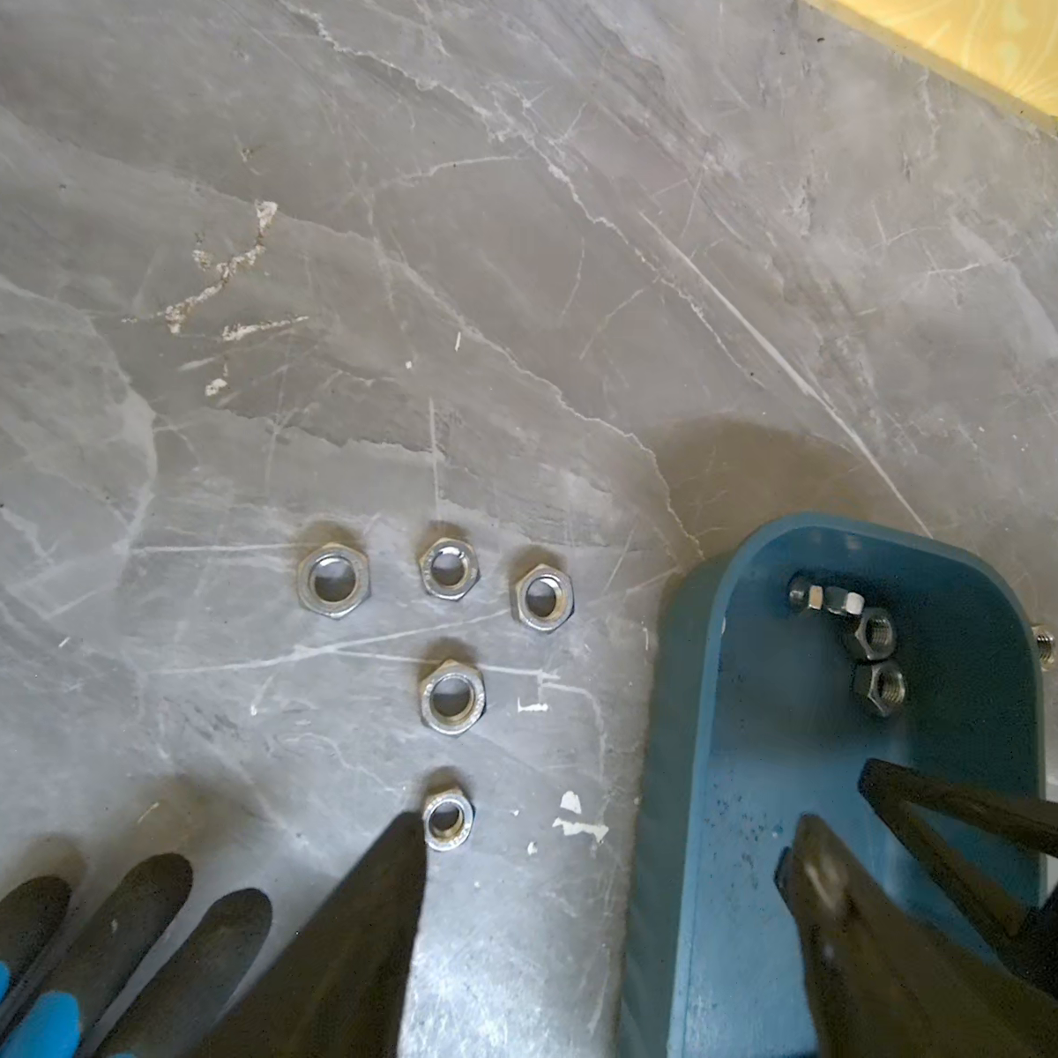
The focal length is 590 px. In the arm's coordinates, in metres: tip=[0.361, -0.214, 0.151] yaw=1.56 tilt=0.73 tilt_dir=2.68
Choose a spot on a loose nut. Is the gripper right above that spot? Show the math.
Loose nut: at (448, 819)
Spot straight below the gripper: (466, 721)
Gap right in the image ≈ -0.004 m
Gap up in the image ≈ -0.035 m
Image right, in the arm's axes = (cos(yaw), sin(yaw)) = (cos(1.56), sin(1.56)) = (0.011, 1.000)
Image up, in the arm's axes = (-sin(yaw), cos(yaw)) = (-1.000, 0.011)
Move = gap right × image right + gap up × image up = -0.004 × (0.011, 1.000) + (-0.035) × (-1.000, 0.011) = (0.035, -0.004) m
Target = tip + move = (0.361, -0.214) + (0.035, -0.004) = (0.396, -0.218) m
Distance to move = √(0.035² + (-0.004)²) = 0.035 m
Lined up (within 0.02 m)? 0.035 ≥ 0.02, so no
